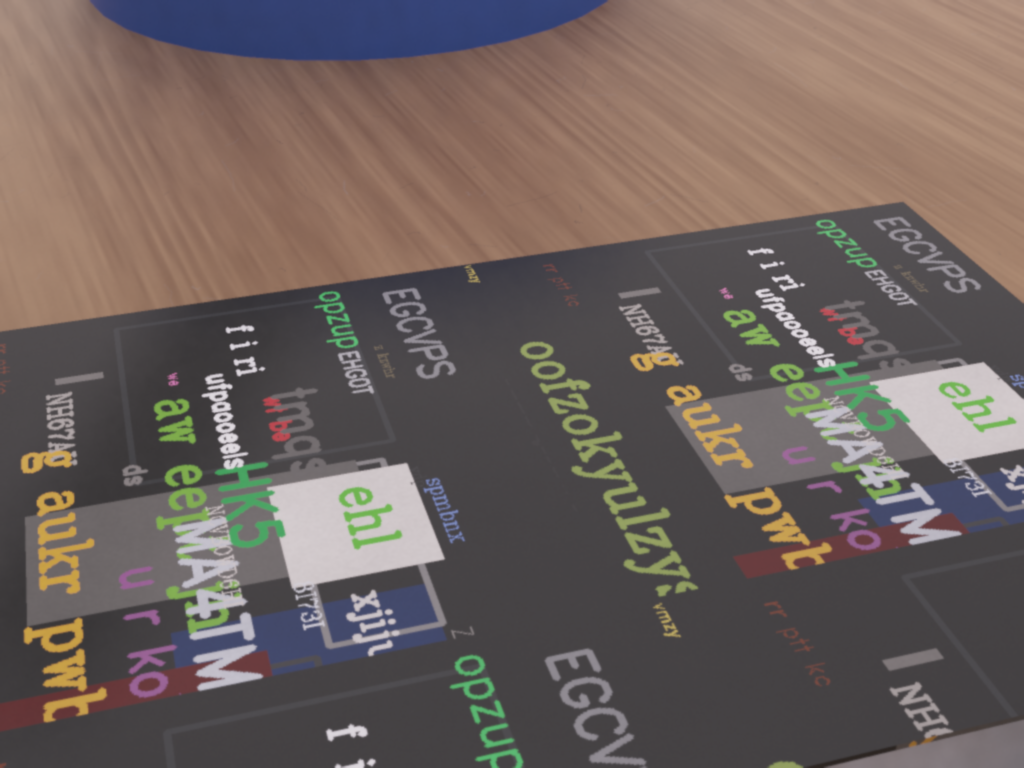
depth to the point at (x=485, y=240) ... 34.8 cm
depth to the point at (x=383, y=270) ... 33.5 cm
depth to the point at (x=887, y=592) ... 21.8 cm
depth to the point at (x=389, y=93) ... 42.6 cm
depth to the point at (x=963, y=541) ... 22.8 cm
